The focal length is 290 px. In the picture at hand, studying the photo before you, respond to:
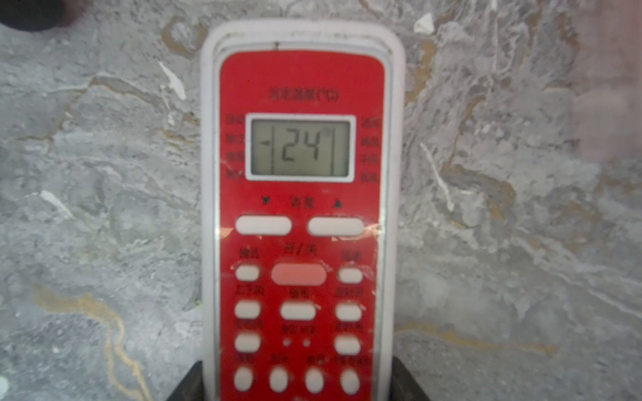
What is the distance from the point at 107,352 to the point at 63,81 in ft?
0.281

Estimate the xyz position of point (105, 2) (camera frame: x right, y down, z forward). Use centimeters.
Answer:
(-6.8, -5.8, 8.7)

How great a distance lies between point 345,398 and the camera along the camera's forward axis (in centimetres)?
7.8

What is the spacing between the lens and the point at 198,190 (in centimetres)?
9.2

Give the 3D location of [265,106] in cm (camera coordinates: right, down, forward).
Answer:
(-1.4, -2.2, 7.3)

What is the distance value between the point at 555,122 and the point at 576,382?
80mm

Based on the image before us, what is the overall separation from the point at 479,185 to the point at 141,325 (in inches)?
4.69

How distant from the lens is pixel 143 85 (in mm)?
89

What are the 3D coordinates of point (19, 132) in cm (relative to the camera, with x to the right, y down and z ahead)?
(-9.8, -2.1, 8.6)

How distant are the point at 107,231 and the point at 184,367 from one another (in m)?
0.050

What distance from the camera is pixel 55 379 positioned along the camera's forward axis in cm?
9.2

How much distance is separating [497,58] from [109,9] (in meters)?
0.121

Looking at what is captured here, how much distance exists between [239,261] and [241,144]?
0.028m

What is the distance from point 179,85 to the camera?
9.0cm

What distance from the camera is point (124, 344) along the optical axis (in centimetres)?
9.3

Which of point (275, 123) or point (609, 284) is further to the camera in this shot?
point (609, 284)

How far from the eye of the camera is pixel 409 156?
0.095m

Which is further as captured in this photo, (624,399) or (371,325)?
(624,399)

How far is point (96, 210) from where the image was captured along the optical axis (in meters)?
0.090

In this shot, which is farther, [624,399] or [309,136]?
[624,399]

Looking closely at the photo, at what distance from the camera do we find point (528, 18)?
3.79 inches
